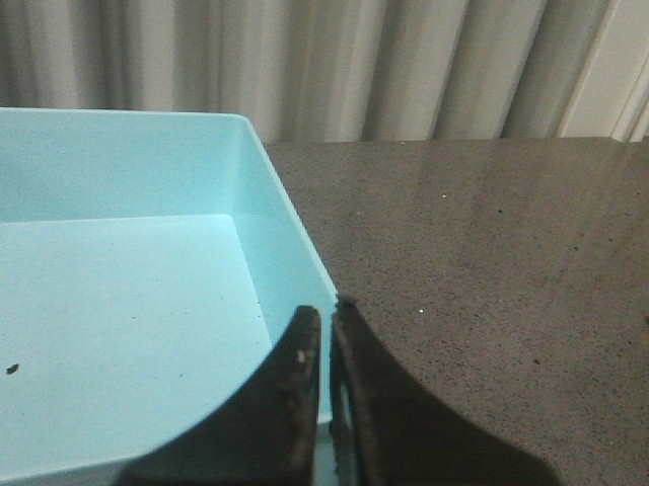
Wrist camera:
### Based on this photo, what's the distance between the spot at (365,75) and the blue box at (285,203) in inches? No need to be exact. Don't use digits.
fifteen inches

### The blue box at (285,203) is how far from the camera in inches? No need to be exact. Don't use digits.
twelve inches

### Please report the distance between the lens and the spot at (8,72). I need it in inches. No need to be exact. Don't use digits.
twenty-one inches

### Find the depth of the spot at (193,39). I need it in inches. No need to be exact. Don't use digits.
twenty-two inches

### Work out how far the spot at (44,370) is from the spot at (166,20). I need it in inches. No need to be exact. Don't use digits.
sixteen inches

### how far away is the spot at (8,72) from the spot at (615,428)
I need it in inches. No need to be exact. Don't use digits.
twenty-five inches

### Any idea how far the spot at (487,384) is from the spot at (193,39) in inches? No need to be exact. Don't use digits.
eighteen inches

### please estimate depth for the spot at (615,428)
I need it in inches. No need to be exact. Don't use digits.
fourteen inches

